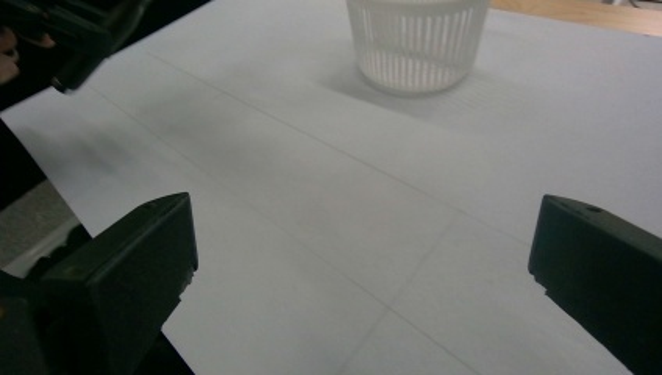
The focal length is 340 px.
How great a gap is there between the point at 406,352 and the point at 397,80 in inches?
9.69

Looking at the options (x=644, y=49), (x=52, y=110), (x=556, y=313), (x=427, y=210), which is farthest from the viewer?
(x=52, y=110)

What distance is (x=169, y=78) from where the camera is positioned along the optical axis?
0.449 m

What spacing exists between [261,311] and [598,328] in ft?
0.646

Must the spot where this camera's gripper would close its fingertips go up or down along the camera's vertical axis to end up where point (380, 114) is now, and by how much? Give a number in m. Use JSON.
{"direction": "up", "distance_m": 0.078}

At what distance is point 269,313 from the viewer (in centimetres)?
22.9

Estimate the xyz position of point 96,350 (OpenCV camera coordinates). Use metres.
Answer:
(-0.039, 0.027, 0.056)

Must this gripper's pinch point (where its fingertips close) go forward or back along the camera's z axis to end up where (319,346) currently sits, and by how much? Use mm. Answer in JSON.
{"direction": "forward", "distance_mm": 98}

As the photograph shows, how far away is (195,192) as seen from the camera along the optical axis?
12.24 inches

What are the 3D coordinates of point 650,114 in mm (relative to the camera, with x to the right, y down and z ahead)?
(268, -61, 283)

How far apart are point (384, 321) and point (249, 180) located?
0.171 meters

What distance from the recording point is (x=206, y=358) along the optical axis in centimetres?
21.7

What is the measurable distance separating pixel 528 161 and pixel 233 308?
25.3 cm

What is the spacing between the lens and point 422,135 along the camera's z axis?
1.016 ft

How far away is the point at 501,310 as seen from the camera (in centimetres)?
20.6

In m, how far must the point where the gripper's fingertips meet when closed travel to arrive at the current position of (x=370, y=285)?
0.133

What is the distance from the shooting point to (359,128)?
0.329 metres

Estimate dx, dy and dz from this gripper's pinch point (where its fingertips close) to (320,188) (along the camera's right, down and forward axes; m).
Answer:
(-0.017, -0.006, 0.178)

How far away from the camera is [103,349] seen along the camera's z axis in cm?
5.6

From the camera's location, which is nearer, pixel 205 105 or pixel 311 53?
pixel 205 105

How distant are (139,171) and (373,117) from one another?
242mm

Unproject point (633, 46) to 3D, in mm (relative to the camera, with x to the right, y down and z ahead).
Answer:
(305, -142, 341)

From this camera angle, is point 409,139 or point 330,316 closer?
point 330,316

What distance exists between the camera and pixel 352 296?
227 mm

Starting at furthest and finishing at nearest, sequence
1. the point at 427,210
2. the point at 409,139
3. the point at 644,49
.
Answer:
the point at 644,49, the point at 409,139, the point at 427,210

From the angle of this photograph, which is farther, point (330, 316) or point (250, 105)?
point (250, 105)

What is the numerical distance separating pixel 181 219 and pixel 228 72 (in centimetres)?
39.8
